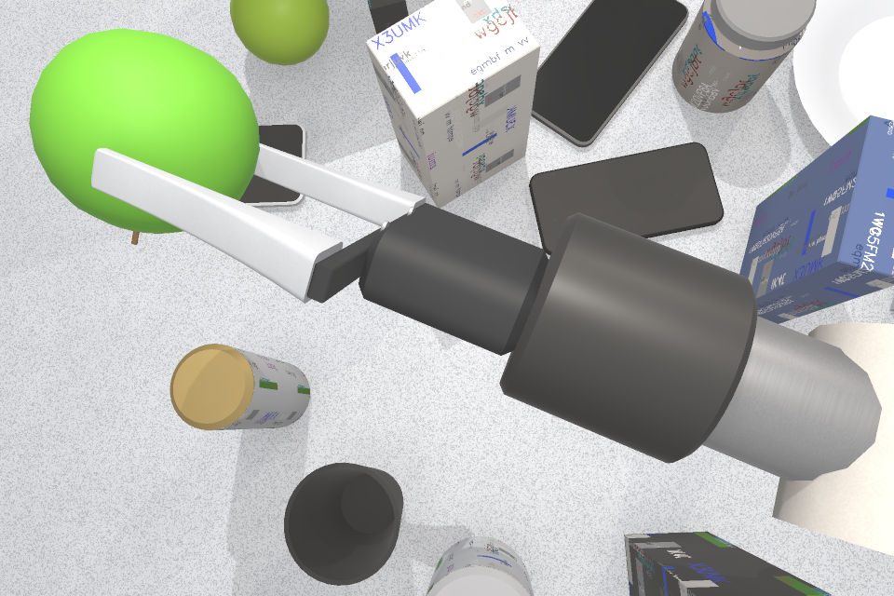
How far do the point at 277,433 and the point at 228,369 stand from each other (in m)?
0.141

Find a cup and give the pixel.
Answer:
(344, 522)

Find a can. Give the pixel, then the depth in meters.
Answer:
(237, 389), 0.387 meters

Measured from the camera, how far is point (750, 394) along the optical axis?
0.210 m

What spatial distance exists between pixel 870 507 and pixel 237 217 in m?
0.220

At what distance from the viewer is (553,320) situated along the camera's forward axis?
0.206m

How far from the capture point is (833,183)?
38.9 centimetres

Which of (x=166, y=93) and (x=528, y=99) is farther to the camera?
(x=528, y=99)

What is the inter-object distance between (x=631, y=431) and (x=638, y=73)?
16.40 inches

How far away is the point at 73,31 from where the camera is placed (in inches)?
23.50

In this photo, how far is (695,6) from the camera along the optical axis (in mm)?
561

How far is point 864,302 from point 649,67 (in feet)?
0.847

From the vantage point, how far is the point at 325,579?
15.48 inches

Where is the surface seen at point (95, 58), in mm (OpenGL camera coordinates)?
(-123, 84, -223)

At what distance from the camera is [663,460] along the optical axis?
22.8 centimetres

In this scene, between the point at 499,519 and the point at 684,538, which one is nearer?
the point at 684,538

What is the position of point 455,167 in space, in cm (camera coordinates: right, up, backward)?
(0.7, 9.8, -47.9)

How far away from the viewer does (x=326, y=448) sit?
0.509 meters

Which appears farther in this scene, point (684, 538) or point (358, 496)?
point (358, 496)
